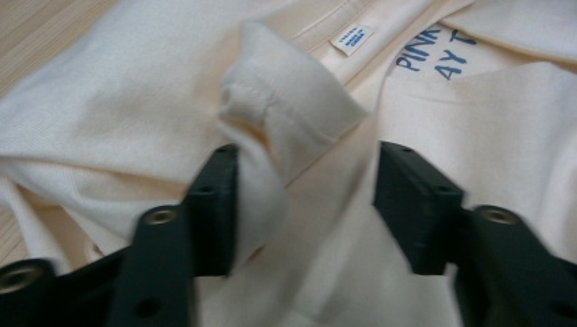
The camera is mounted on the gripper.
Compared with the bunched cuff located at (286, 102), is the spot at pixel (210, 225) farther from the camera?
A) No
B) Yes
-> A
Along the viewing direction, how far away is the spot at pixel (535, 66)?
A) 24 cm
B) 13 cm
-> B
camera to the spot at pixel (208, 64) distance pls
A) 17 cm
B) 8 cm
C) 6 cm
D) 12 cm
-> D
I need the actual distance from the bunched cuff located at (286, 102) to the spot at pixel (210, 225), not the on-screen one.
A) 3 cm
B) 5 cm
-> B
